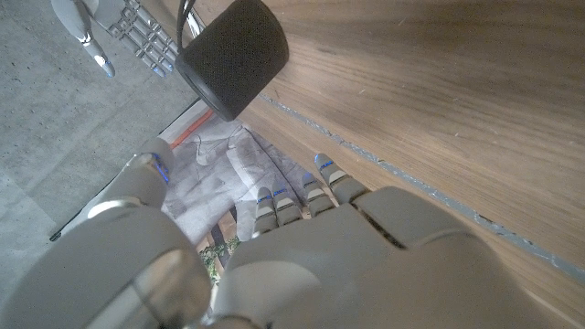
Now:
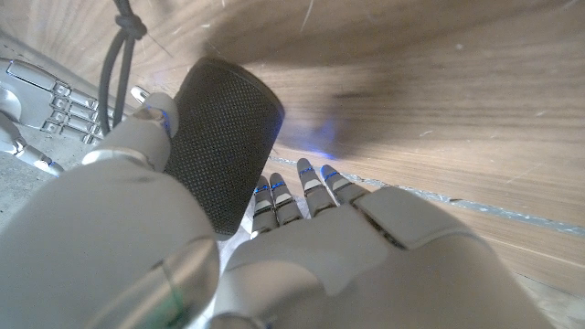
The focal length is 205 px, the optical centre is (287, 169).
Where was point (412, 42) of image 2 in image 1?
[354, 23]
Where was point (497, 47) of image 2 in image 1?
[384, 38]
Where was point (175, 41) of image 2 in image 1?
out of view
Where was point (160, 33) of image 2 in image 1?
out of view
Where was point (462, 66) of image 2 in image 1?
[373, 45]
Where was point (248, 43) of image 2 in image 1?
out of view
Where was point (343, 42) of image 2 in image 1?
[325, 12]
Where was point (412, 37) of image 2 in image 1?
[354, 20]
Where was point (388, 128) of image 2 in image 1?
[345, 83]
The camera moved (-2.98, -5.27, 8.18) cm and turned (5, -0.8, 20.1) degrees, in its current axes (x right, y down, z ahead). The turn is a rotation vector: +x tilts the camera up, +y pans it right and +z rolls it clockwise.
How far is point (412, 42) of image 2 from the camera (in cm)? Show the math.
Same point in image 1: (354, 23)
Lens distortion: small, but non-square pixels can throw off triangulation
Depth by eye ≈ 7.6 cm
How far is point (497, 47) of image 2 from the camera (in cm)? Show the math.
Same point in image 1: (384, 38)
Lens distortion: small, but non-square pixels can throw off triangulation
Depth by eye ≈ 6.7 cm
